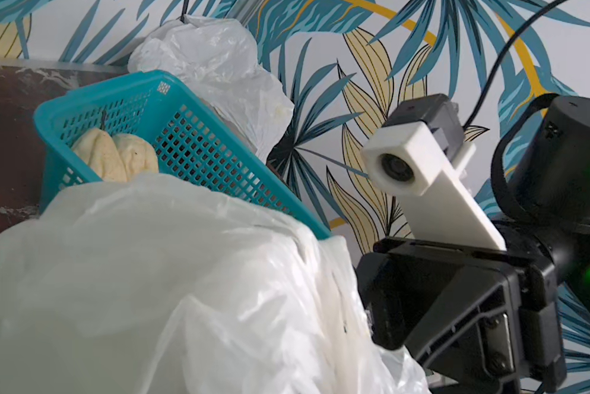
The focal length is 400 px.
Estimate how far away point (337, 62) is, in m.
0.80
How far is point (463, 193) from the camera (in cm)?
20.6
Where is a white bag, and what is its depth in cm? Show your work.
Location: (206, 50)
Opposite edges: (158, 28), (291, 118)
Apparent size = sqrt((291 - 158)^2 + (118 - 28)^2) = 161 px
True size: about 28.6 cm
Depth = focal length * true size / apparent size = 400 * 28.6 / 161 = 71.1 cm
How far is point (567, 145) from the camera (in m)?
0.22
